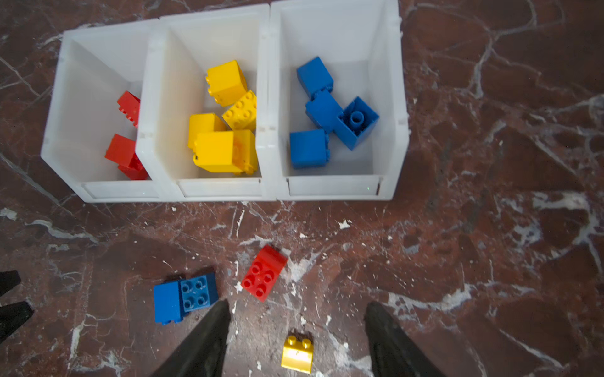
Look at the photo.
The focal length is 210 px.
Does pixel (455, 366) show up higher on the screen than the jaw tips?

No.

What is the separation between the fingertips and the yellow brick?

About 16.7 centimeters.

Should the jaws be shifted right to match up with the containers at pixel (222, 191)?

No.

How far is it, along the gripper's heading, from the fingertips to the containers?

About 14.6 centimeters.

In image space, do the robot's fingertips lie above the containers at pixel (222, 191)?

No.

